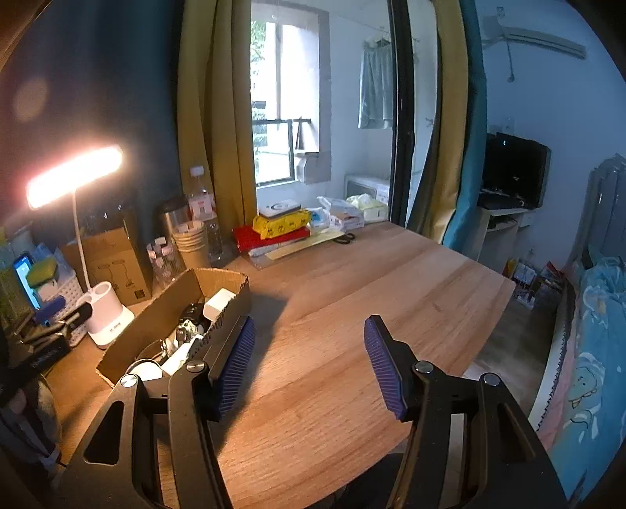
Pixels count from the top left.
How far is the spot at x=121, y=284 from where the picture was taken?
0.38 m
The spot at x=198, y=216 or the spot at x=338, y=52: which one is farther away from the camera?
the spot at x=338, y=52
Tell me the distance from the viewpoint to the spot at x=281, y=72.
1.98 m
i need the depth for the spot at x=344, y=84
1.98 m
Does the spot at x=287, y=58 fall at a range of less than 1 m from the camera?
no
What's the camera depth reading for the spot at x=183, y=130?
0.42 m
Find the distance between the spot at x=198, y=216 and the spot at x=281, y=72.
2.36 m
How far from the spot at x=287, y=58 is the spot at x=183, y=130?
2.29 m
